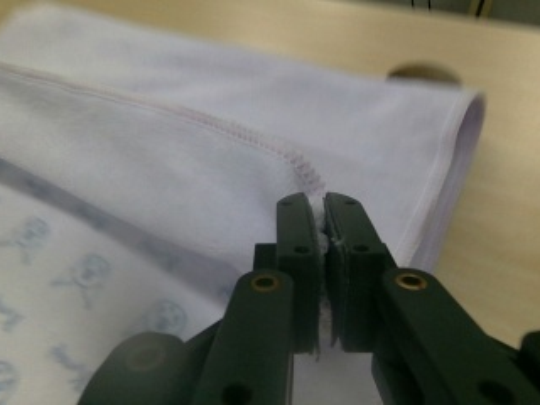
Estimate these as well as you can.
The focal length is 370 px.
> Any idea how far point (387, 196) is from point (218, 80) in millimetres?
143 millimeters.
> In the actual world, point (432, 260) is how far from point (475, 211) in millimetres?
38 millimeters.
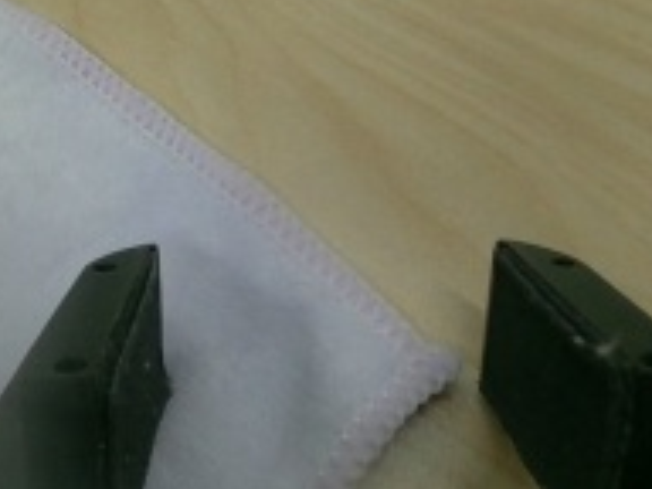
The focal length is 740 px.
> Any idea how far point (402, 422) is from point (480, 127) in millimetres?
66 millimeters.
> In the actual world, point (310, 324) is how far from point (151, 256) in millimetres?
27 millimeters.
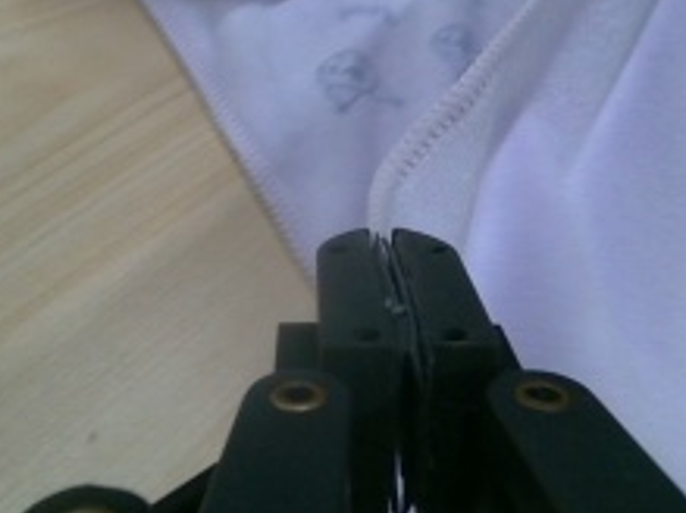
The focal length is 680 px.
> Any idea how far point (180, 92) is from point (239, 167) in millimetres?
31 millimeters.
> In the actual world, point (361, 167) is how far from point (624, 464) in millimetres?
146 millimeters.
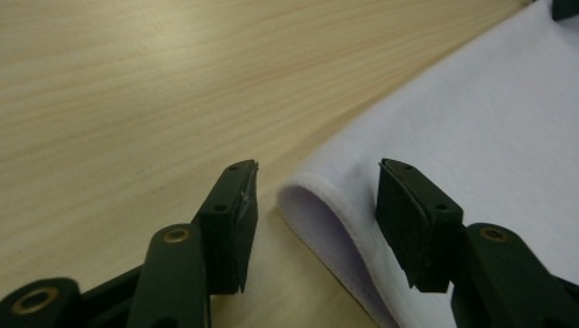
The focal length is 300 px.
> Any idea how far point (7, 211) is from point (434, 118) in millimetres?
203 millimeters.
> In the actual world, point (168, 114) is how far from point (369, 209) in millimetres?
98 millimeters.
